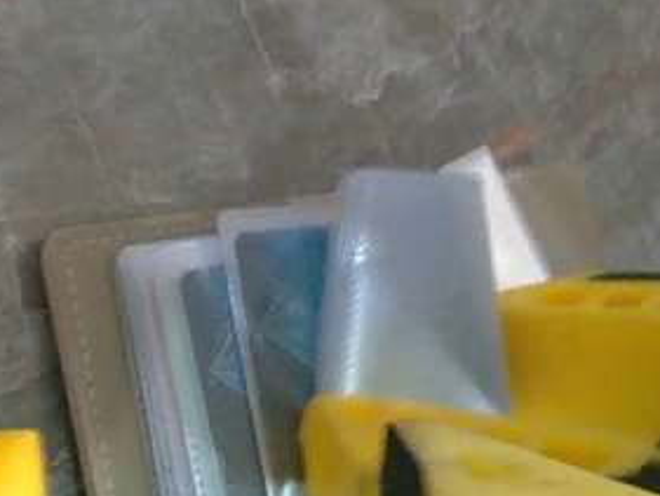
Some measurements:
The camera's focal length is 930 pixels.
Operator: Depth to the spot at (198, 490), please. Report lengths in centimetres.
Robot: I'd say 16.7 centimetres.
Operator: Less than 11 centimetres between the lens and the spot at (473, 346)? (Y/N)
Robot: N
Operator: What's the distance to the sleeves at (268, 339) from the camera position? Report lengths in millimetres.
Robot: Estimated at 179 millimetres.
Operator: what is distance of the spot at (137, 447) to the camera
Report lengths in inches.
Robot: Looks like 6.7 inches.
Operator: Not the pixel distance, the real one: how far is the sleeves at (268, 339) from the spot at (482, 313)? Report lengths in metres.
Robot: Somewhere around 0.046 metres.
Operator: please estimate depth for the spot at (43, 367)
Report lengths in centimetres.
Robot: The depth is 16.0 centimetres.
